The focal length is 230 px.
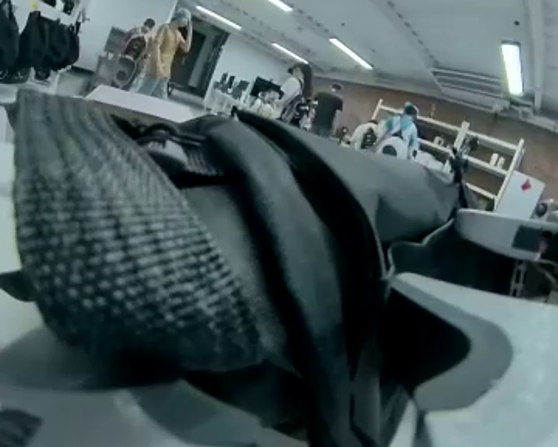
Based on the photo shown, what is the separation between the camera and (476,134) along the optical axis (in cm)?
273.9

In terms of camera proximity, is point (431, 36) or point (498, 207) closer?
point (431, 36)

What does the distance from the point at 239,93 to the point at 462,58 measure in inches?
170.90

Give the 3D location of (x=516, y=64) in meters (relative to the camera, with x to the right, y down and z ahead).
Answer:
(2.533, -1.558, 1.281)

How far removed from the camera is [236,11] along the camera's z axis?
3792 millimetres

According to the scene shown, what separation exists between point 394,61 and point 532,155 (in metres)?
3.25

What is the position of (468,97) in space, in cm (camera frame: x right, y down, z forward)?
(324.6, -202.7, 274.2)

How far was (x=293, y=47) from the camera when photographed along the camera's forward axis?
4372 mm

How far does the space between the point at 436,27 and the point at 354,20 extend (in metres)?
1.47

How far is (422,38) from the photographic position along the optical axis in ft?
7.66

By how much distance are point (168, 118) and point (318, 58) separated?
16.009ft

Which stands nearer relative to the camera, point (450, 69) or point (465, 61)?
point (465, 61)

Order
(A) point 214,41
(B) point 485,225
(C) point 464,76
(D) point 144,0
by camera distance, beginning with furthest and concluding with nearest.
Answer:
1. (A) point 214,41
2. (D) point 144,0
3. (C) point 464,76
4. (B) point 485,225

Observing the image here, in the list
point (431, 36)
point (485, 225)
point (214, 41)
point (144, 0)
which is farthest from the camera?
point (214, 41)

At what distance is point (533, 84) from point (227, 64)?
5932 millimetres

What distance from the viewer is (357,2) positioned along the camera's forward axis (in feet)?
7.17

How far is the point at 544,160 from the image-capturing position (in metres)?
2.12

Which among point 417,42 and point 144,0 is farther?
point 144,0

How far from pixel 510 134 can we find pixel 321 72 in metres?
4.23

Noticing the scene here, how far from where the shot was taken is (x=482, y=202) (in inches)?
108.94

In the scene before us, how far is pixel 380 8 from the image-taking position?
1941mm

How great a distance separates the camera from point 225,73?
473.1cm

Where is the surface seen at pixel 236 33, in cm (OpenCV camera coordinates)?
(-116.8, -414.3, 416.1)
